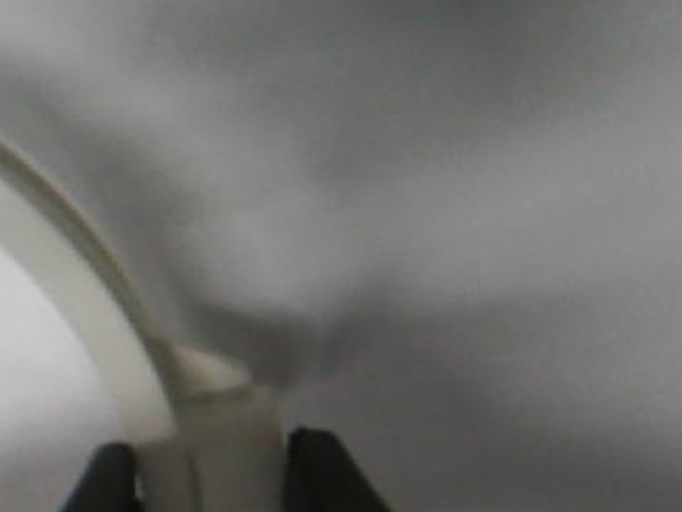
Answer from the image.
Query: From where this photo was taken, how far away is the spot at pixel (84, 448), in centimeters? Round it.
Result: 14 cm, roughly.
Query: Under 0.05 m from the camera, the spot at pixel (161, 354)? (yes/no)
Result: no
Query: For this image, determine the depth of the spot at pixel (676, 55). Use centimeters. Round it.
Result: Depth: 14 cm.
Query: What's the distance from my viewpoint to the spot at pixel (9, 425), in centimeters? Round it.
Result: Its depth is about 14 cm.
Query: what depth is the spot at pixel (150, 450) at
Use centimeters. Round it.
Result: Depth: 11 cm.
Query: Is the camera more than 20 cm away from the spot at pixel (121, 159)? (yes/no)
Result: no
